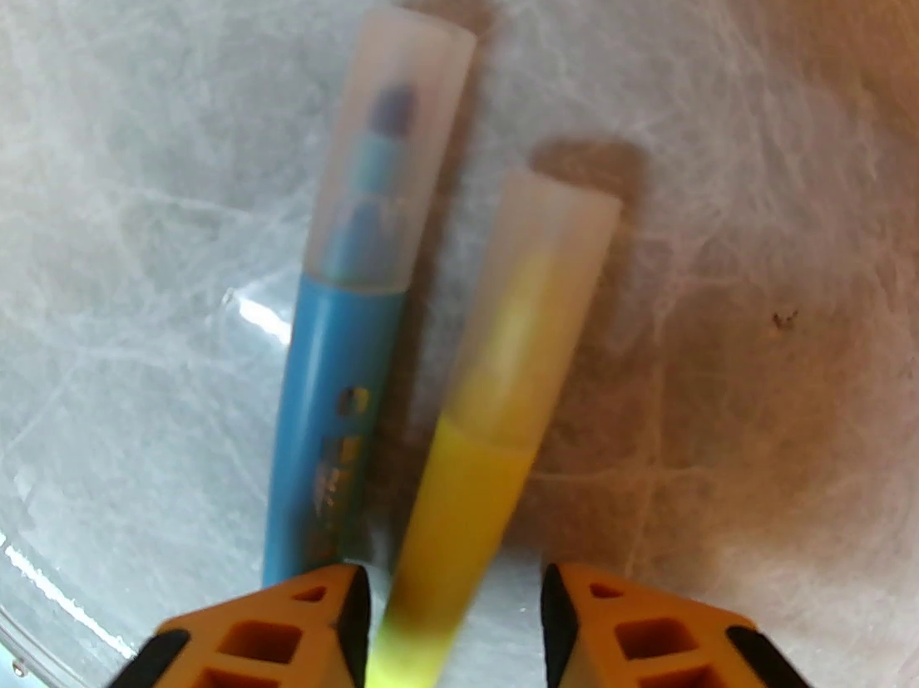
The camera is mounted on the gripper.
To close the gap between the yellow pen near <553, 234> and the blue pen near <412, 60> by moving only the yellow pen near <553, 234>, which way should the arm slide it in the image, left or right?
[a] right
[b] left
[b] left
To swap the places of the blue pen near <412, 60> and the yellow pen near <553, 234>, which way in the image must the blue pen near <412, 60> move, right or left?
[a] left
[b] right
[b] right
